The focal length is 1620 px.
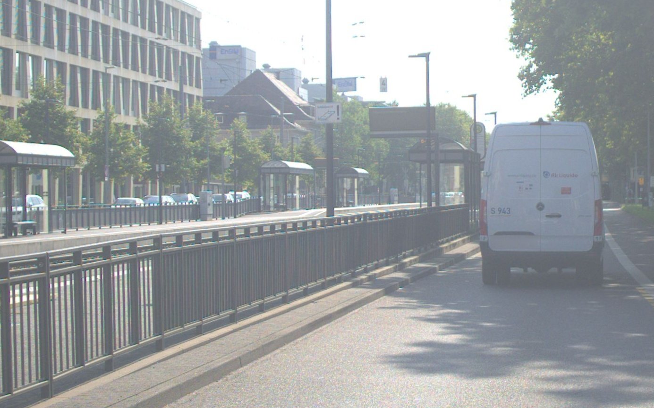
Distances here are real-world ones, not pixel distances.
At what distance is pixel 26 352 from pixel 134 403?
858mm

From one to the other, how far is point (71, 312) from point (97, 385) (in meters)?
0.68

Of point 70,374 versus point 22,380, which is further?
point 22,380

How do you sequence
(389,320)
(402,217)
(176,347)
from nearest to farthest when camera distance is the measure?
(176,347) < (389,320) < (402,217)

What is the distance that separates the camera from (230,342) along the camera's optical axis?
1467 centimetres

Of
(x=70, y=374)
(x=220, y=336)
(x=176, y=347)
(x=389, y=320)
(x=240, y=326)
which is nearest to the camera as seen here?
(x=70, y=374)

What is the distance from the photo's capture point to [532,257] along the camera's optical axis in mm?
25025

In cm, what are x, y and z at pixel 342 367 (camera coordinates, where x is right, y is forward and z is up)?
(13, 1374, -138)

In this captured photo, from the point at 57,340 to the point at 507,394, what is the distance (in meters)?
3.57

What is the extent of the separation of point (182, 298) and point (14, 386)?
13.0ft

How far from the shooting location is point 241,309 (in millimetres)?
15932

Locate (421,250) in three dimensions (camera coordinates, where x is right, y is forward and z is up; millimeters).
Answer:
(1846, 31656, -902)

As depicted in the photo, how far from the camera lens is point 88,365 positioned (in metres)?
11.3

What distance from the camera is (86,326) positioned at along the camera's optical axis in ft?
36.8

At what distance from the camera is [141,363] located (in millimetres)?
12605

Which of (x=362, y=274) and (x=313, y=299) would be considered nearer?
(x=313, y=299)

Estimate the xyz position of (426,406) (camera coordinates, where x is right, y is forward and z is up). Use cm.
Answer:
(70, 1145, -143)

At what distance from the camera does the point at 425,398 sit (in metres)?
11.8

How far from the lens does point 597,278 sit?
2573cm

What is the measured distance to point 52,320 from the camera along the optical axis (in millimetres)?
10529

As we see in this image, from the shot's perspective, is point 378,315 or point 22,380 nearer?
point 22,380

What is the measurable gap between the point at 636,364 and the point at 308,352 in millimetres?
3009

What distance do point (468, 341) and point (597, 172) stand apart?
9138 millimetres
